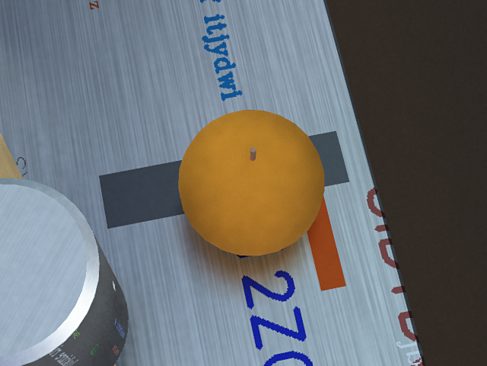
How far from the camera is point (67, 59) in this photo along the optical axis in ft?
1.605

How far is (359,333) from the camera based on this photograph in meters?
0.440

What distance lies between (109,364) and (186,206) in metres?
0.081

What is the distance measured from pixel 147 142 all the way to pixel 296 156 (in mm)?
100

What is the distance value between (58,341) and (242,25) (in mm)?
231

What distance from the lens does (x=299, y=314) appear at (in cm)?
44.3

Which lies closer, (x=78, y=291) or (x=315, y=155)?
(x=78, y=291)

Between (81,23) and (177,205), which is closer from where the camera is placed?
(177,205)

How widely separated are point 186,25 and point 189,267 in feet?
0.448

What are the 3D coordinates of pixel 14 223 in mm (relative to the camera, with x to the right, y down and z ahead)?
(-87, 15, 342)

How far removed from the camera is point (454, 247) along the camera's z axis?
83.4 cm

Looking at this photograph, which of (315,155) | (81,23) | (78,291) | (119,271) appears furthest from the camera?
(81,23)

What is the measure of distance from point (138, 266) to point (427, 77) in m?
0.449

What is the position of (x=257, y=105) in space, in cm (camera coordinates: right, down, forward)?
(0.7, -4.1, 48.1)

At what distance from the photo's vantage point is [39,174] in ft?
1.531

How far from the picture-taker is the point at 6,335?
1.075 feet

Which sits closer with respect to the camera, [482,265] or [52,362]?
[52,362]

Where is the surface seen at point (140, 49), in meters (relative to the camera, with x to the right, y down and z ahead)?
(-0.056, -0.073, 0.492)

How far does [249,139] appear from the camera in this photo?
406 mm

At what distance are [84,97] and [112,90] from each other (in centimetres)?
1.5

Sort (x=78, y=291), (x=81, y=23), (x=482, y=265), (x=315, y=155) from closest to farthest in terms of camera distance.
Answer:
(x=78, y=291) < (x=315, y=155) < (x=81, y=23) < (x=482, y=265)

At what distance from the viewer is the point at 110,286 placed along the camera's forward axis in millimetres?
373

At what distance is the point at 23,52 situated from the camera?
49.1 cm
